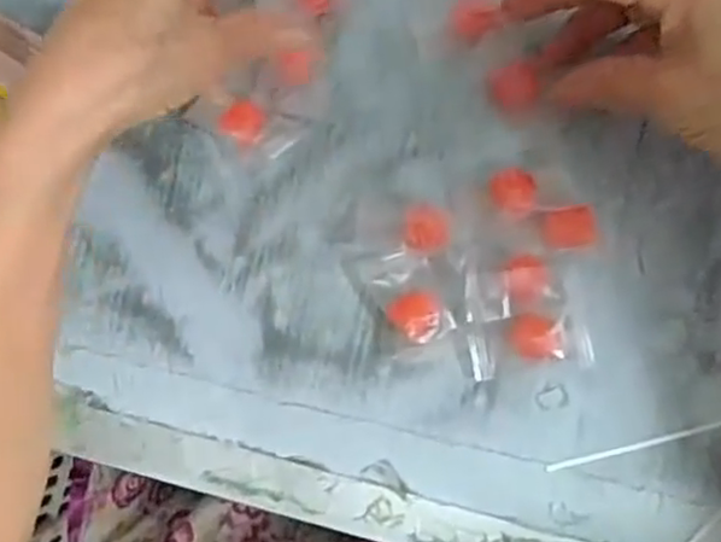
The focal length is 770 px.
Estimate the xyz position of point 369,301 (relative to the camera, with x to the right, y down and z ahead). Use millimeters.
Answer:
(4, 14, 363)

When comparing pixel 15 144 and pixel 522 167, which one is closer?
pixel 15 144

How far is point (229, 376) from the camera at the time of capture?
365 mm

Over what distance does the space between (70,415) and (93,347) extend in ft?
0.11

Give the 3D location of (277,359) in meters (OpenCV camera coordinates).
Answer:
(-0.040, 0.042, 0.364)

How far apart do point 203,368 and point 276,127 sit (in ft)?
0.40

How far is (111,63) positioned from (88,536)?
340 millimetres

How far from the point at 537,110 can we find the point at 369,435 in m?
0.17

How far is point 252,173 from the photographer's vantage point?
371mm

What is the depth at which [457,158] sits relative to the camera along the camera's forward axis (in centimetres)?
37.2

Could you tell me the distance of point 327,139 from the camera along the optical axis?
36.8cm

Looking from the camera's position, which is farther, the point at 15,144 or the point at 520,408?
the point at 520,408

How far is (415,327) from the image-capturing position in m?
0.35

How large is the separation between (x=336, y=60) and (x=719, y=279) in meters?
0.20

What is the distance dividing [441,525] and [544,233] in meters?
0.14

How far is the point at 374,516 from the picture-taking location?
35.6cm

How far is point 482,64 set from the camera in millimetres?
369

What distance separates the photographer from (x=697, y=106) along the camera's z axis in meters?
0.29

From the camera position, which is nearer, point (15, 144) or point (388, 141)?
point (15, 144)

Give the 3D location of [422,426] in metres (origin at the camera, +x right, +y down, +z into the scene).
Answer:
(0.028, 0.072, 0.361)

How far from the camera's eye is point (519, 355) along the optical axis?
35.9 centimetres
